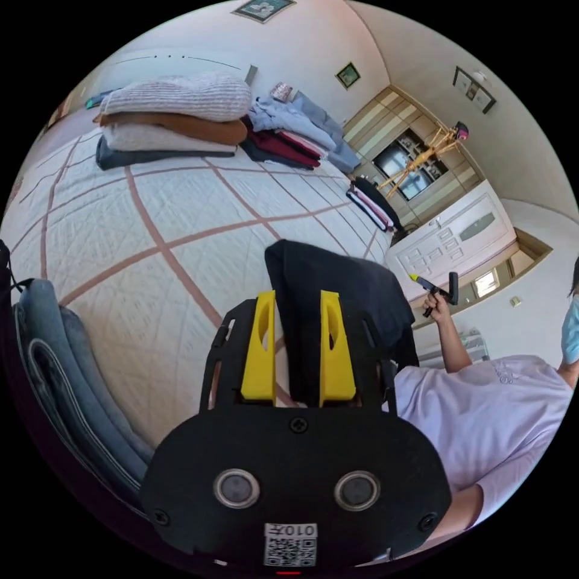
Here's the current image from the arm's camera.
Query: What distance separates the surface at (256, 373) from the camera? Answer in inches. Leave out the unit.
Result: 2.7
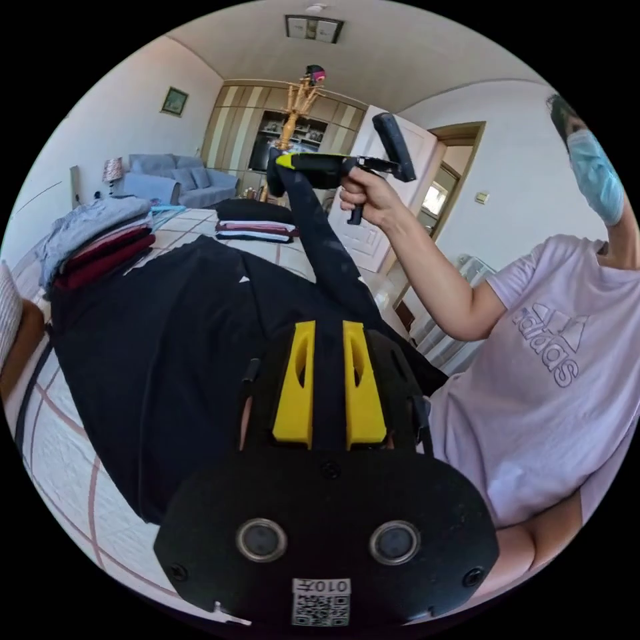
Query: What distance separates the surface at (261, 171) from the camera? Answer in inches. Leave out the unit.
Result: 101.0
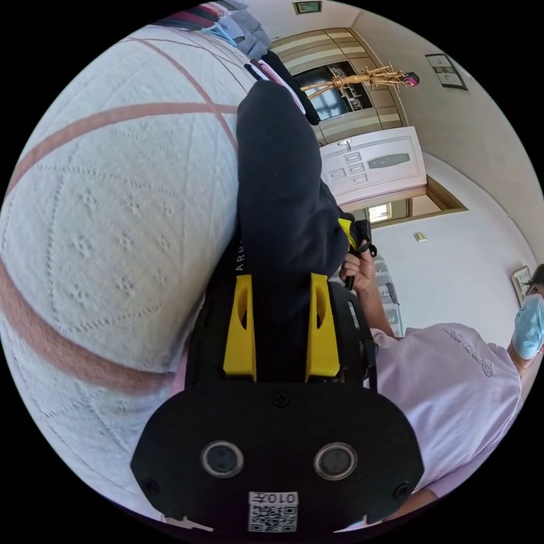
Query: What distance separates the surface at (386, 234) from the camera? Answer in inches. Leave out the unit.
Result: 49.5
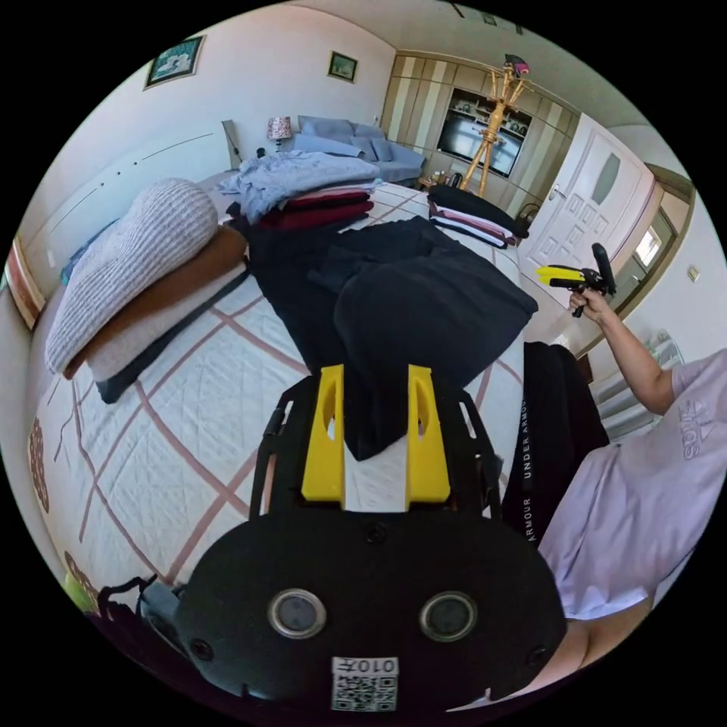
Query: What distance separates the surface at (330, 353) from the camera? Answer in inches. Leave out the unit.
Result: 11.2
